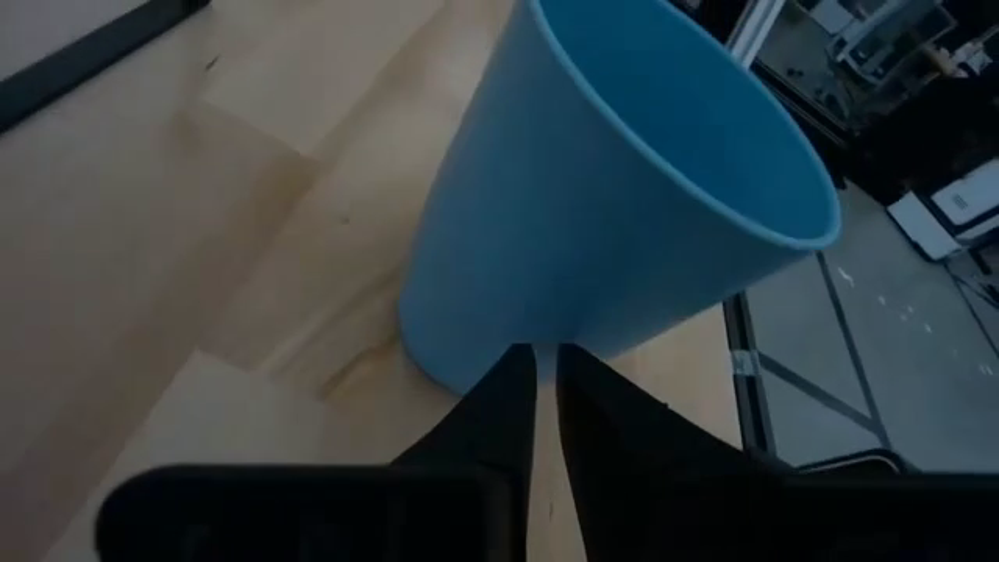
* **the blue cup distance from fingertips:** 0.046 m
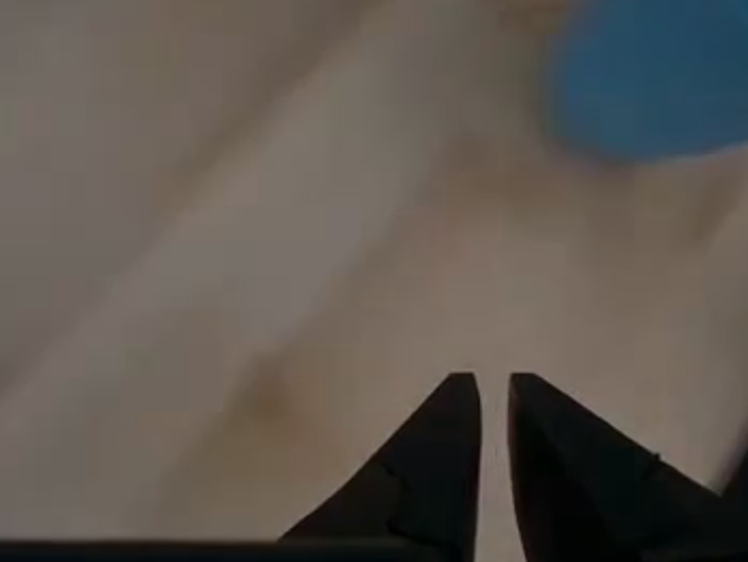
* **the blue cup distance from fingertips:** 0.105 m
